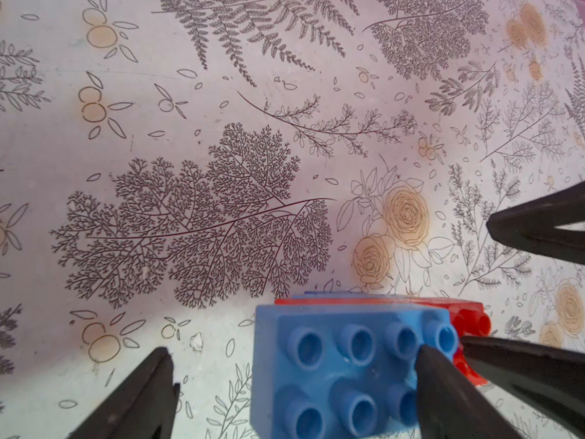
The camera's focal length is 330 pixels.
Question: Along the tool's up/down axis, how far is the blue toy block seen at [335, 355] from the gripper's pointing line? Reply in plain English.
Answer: In the tool frame, the blue toy block seen at [335, 355]'s up/down displacement from the approach line is 0.3 inches up.

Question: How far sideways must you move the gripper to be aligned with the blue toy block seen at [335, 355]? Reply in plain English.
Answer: Compared with the fingertips, the blue toy block seen at [335, 355] sits off to the side by 0.4 inches right.

